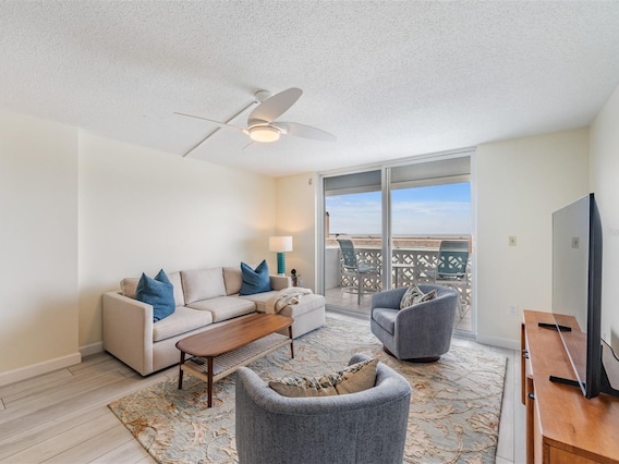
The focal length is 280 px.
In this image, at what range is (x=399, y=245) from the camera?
14.2 ft

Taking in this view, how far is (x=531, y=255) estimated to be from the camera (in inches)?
127

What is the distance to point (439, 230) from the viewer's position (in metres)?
4.01

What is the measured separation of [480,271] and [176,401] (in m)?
3.50

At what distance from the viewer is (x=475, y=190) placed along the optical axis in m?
3.61

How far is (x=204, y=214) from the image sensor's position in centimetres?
422

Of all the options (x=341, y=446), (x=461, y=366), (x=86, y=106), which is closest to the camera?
(x=341, y=446)

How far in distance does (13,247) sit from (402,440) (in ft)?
11.1

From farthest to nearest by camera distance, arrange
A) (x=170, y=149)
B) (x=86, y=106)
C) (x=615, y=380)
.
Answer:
(x=170, y=149), (x=86, y=106), (x=615, y=380)

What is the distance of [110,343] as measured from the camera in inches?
115

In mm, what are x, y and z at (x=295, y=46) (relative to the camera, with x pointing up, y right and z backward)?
(1098, -83, -1662)

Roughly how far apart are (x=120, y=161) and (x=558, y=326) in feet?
14.3

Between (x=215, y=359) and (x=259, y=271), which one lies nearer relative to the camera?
(x=215, y=359)

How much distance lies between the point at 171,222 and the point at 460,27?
12.0 feet

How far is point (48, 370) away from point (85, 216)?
1552 millimetres

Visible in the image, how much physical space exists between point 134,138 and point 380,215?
11.4 ft

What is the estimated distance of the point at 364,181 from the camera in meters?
4.69

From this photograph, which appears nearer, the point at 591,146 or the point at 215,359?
the point at 215,359

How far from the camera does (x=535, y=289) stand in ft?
10.6

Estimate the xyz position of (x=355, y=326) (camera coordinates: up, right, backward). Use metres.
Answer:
(-1.33, 0.65, -4.00)

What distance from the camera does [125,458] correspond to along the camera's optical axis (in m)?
1.62

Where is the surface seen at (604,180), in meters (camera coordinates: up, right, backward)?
(0.43, 2.42, -2.41)
